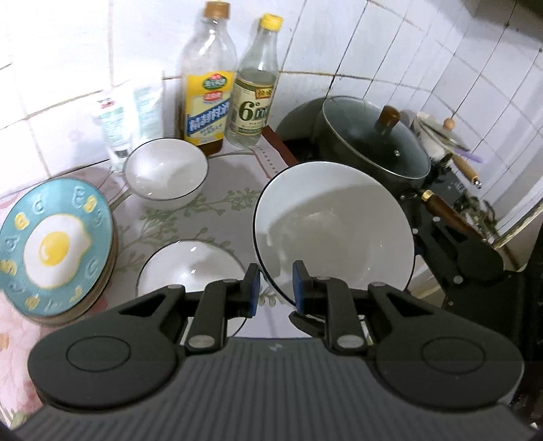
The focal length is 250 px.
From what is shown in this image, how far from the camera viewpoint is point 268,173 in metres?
0.436

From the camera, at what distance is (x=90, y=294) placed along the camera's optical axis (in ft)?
0.674

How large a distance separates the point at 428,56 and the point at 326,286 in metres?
0.861

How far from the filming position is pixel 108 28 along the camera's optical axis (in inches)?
8.08

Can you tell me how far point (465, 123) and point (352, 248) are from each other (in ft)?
3.016

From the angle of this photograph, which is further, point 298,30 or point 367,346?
point 298,30

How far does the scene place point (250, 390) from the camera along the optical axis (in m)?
0.044

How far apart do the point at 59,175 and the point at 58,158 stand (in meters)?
0.036

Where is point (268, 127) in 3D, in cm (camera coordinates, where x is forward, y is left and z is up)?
(51.5, 1.1, 17.6)

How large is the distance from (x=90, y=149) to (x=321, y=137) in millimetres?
402

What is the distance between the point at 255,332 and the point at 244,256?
0.102 metres

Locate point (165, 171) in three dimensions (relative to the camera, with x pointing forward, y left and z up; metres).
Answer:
(0.355, 0.163, 0.059)

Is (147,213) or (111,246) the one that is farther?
(147,213)

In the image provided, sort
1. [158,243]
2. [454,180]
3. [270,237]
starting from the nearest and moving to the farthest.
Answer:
[270,237] → [158,243] → [454,180]

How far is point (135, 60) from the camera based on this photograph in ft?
0.881

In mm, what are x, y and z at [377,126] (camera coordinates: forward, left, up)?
(425, -192, 157)

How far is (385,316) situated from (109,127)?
373mm

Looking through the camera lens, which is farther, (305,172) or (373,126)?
(373,126)

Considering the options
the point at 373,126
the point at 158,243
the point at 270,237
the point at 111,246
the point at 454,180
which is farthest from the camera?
the point at 454,180

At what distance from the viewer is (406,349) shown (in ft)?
0.171

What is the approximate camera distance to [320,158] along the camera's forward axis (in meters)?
0.459

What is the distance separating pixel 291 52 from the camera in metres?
0.398

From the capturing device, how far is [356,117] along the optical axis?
431 mm
